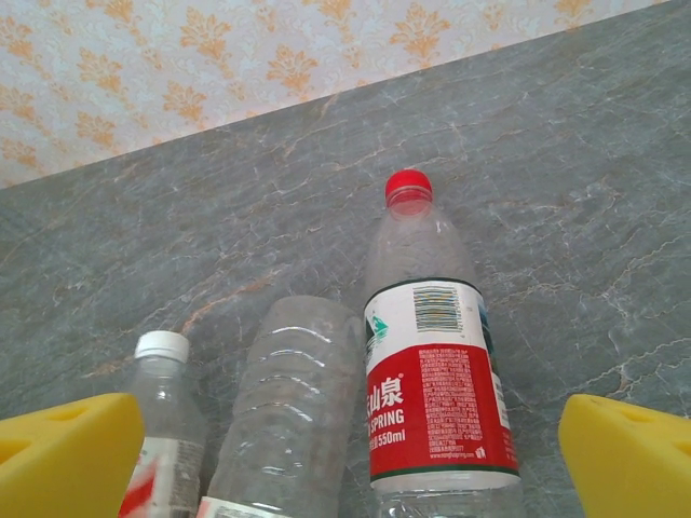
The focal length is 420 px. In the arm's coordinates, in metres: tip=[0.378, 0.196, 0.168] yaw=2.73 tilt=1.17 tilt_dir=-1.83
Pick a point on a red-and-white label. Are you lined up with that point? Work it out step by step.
Red-and-white label: at (435, 399)
Where the gripper would land if lowered straight down: (436, 492)
Gap right in the picture ≈ 0.004 m
Gap up in the picture ≈ 0.035 m
Picture right, in the arm's axes = (cos(yaw), sin(yaw)) = (cos(2.73), sin(2.73)) = (-0.916, 0.400)
Picture up, in the arm's axes = (-sin(yaw), cos(yaw)) = (-0.400, -0.916)
Move = gap right × picture right + gap up × picture up = 0.004 × (-0.916, 0.400) + 0.035 × (-0.400, -0.916) = (-0.018, -0.030) m
New position = tip + move = (0.378, 0.196) + (-0.018, -0.030) = (0.360, 0.166) m
Distance to move = √((-0.018)² + (-0.030)²) = 0.035 m
Lined up (within 0.02 m)? 0.035 ≥ 0.02, so no
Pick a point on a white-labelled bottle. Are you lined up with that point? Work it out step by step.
White-labelled bottle: at (443, 455)
Where the gripper would land if lowered straight down: (436, 492)
Gap right in the picture ≈ 0.004 m
Gap up in the picture ≈ 0.013 m
Picture right, in the arm's axes = (cos(yaw), sin(yaw)) = (cos(2.73), sin(2.73)) = (-0.916, 0.400)
Picture up, in the arm's axes = (-sin(yaw), cos(yaw)) = (-0.400, -0.916)
Move = gap right × picture right + gap up × picture up = 0.004 × (-0.916, 0.400) + 0.013 × (-0.400, -0.916) = (-0.009, -0.010) m
New position = tip + move = (0.378, 0.196) + (-0.009, -0.010) = (0.369, 0.186) m
Distance to move = √((-0.009)² + (-0.010)²) = 0.013 m
Lined up (within 0.02 m)? 0.013 < 0.02, so yes
